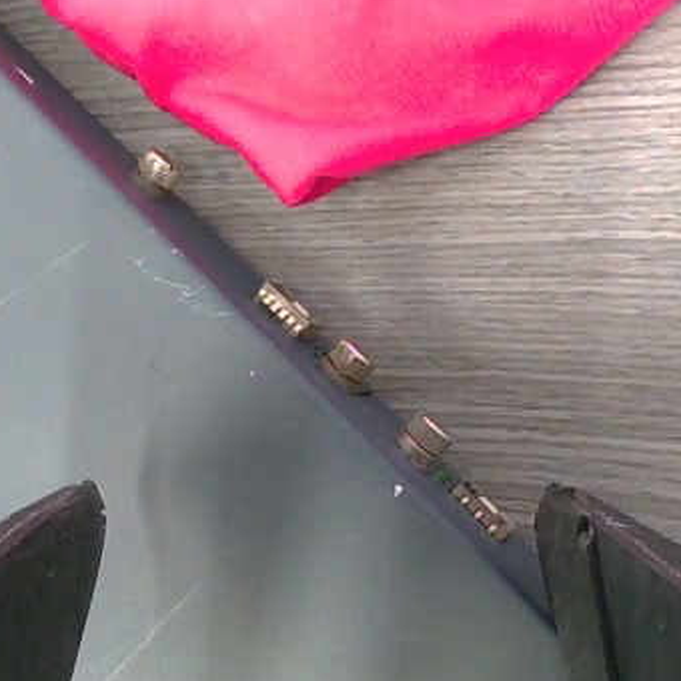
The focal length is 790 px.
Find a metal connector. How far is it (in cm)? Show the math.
Position in the image: (305, 325)
Edge pixels: (262, 286), (313, 337)
Apparent size = sqrt((313 - 262)**2 + (337 - 286)**2) = 72 px
Actual size ~ 1.6 cm
Depth = focal length * actual size / apparent size = 790 * 1.6 / 72 = 17.6 cm
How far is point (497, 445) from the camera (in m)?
0.18
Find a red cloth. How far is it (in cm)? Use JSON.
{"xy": [333, 57], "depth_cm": 17.4}
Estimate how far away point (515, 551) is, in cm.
16.2
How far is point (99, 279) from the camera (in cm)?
17.1
